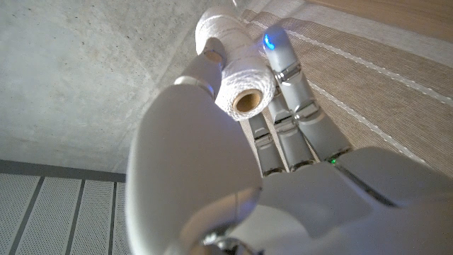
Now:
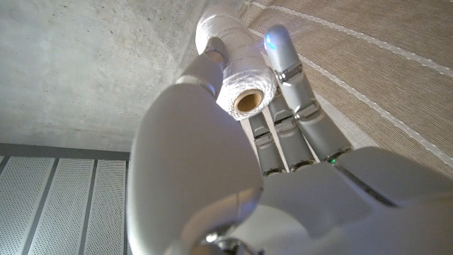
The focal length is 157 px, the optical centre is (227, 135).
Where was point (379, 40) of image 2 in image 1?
[338, 99]
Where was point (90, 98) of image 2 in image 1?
[46, 107]
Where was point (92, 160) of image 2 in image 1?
[37, 177]
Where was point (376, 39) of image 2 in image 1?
[335, 97]
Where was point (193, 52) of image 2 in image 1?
[173, 74]
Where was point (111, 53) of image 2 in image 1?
[80, 63]
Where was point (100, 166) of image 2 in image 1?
[46, 184]
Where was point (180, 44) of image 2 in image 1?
[159, 66]
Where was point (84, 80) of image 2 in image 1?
[42, 87]
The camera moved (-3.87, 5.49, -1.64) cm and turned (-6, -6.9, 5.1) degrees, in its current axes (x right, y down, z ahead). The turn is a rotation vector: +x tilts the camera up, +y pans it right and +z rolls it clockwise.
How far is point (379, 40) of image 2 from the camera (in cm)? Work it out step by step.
Match in image 1: (338, 99)
Lens distortion: small, but non-square pixels can throw off triangulation
Depth ≈ 37.3 cm
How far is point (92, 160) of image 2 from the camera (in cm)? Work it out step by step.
Match in image 1: (37, 177)
Lens distortion: small
With the camera's turn undone = (37, 177) rotated by (6, 6.9, -5.1) degrees = (85, 169)
Disparity in y = 169 − 160 = 9 px, too small to triangulate
Depth ≈ 108.5 cm
